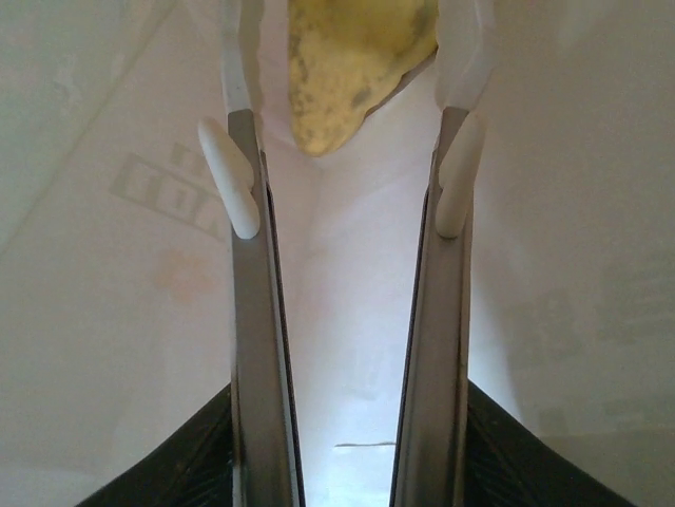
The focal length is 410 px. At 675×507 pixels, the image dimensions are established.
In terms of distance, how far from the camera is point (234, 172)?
0.088 metres

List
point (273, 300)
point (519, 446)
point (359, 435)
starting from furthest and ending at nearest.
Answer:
point (359, 435), point (273, 300), point (519, 446)

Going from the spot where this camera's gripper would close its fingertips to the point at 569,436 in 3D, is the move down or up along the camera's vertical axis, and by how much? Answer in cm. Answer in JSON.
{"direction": "down", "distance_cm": 3.3}

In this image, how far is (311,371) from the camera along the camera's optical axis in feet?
0.889

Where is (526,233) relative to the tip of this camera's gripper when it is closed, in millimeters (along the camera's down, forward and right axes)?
(-42, 70, 74)

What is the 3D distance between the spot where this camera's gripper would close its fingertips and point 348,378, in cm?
15.1

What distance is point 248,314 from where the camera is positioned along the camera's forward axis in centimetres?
8.0

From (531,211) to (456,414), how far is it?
119 mm

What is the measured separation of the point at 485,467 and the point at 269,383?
0.129ft

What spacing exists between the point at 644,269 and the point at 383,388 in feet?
0.435

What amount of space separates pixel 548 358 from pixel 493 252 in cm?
4.8

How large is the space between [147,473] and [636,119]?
0.561ft

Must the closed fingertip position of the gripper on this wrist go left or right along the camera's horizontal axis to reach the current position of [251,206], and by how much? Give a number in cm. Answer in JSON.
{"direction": "left", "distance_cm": 2.1}

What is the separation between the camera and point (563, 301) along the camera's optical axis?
0.153 m

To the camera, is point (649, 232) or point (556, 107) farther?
point (556, 107)

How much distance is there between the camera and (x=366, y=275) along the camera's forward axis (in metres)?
0.237

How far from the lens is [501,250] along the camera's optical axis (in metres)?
0.174

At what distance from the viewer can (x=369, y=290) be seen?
23.5cm

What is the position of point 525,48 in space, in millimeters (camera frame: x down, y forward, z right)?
(-89, 172, 79)

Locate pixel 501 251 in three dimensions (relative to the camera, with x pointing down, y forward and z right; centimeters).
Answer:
(-0.2, 17.4, 6.9)

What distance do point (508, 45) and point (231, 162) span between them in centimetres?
15.1

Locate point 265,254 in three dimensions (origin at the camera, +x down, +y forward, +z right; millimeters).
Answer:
(-1, 85, -15)

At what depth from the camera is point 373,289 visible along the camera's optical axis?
0.232 m

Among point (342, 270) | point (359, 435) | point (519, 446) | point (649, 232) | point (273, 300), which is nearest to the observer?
point (519, 446)

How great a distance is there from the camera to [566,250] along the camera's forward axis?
0.503 feet

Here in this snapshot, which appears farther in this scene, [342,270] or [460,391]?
[342,270]
